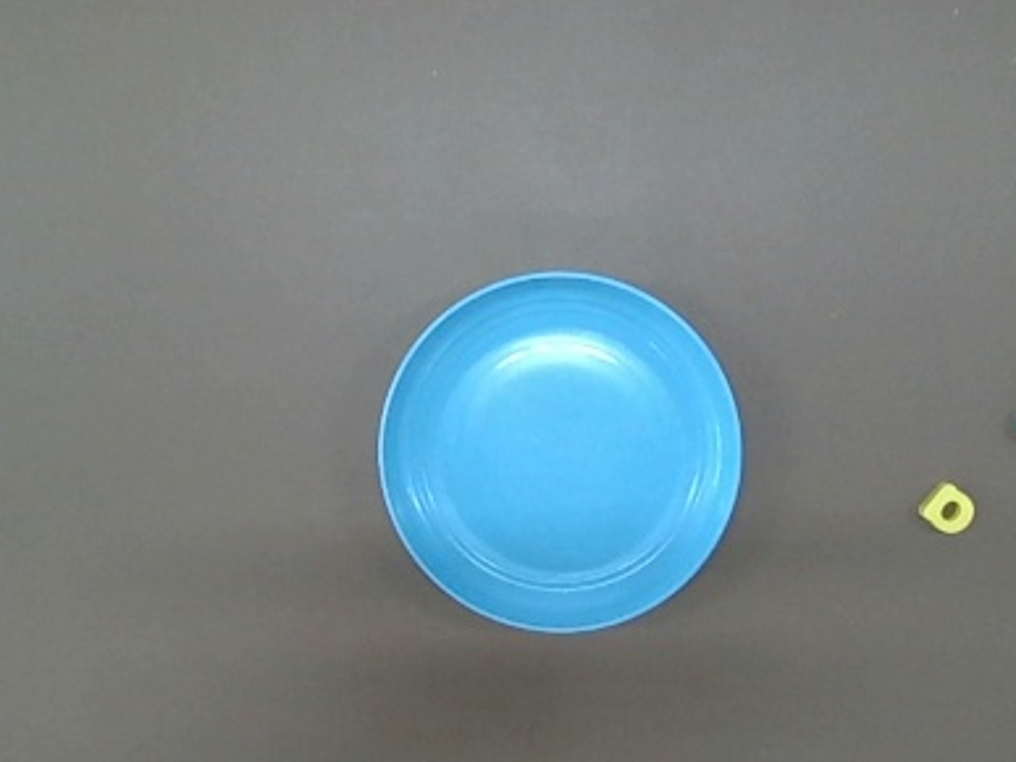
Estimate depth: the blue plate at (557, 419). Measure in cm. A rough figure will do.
57 centimeters
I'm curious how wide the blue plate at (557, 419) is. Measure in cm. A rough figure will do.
20 centimeters
